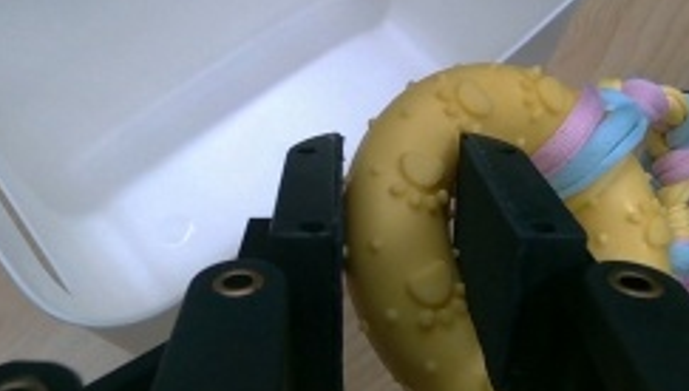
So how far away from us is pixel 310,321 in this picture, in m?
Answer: 0.081 m
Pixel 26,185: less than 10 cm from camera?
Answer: no
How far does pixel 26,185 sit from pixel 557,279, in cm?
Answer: 29.9 cm
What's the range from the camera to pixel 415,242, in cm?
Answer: 9.8 cm
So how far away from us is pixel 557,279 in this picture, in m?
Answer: 0.077 m
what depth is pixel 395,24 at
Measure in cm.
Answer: 39.8 cm
